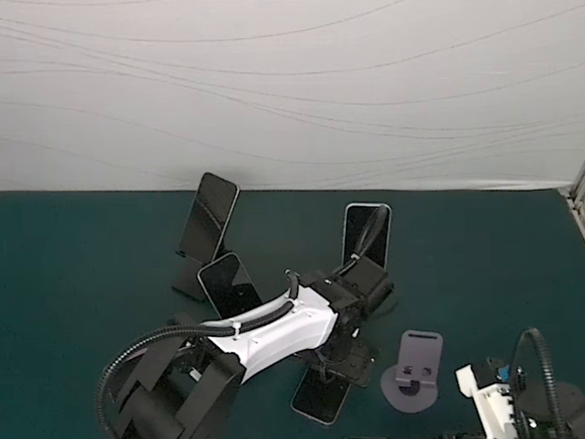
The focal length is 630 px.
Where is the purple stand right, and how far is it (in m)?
(411, 385), 0.918 m
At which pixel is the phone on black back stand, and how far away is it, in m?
(208, 208), 1.387 m
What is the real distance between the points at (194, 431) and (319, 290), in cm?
24.7
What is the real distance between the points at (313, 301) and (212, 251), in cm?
35.9
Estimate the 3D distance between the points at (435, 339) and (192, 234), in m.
0.426
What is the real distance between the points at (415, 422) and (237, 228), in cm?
40.9
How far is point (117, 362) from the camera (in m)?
0.538
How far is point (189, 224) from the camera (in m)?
1.053
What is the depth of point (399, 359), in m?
0.916
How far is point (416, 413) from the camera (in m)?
0.950
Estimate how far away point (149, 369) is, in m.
0.599
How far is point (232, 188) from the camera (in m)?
1.020
